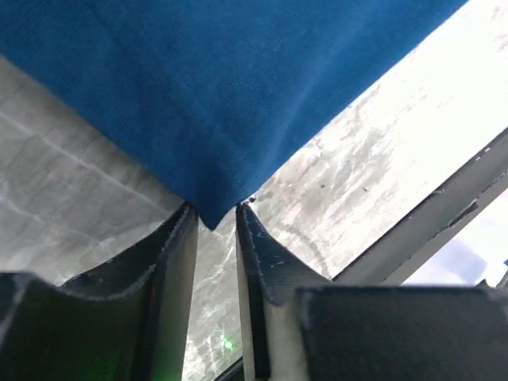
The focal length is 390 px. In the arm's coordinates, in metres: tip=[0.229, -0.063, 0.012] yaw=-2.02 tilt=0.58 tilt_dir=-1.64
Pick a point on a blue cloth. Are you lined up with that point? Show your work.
Blue cloth: at (209, 45)
Spot straight below the gripper: (216, 211)
Gap right in the image ≈ 0.001 m
Gap up in the image ≈ 0.064 m
Image right, in the arm's axes = (cos(yaw), sin(yaw)) = (cos(-2.02), sin(-2.02)) = (-0.434, -0.901)
Image up, in the arm's axes = (-sin(yaw), cos(yaw)) = (0.901, -0.434)
Move = gap right × image right + gap up × image up = 0.001 × (-0.434, -0.901) + 0.064 × (0.901, -0.434) = (0.057, -0.029) m
Target = tip + move = (0.229, -0.063) + (0.057, -0.029) = (0.286, -0.092) m
Distance to move = √(0.057² + (-0.029)²) = 0.064 m
Lined up (within 0.02 m)? 0.064 ≥ 0.02, so no
